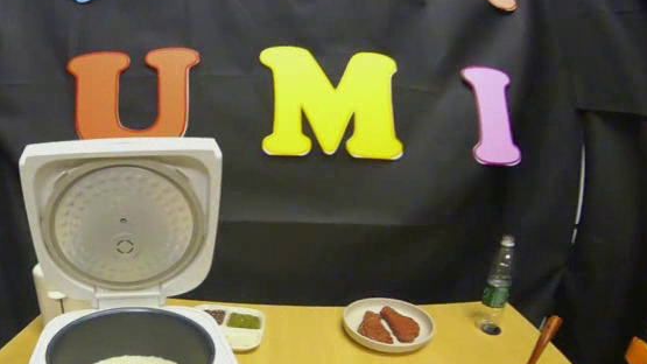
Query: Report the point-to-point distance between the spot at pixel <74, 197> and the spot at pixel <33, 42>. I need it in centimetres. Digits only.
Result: 64.1
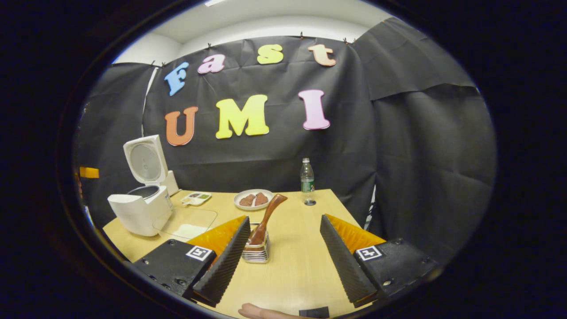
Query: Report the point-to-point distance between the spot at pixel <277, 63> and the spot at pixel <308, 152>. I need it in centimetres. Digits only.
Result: 74.9
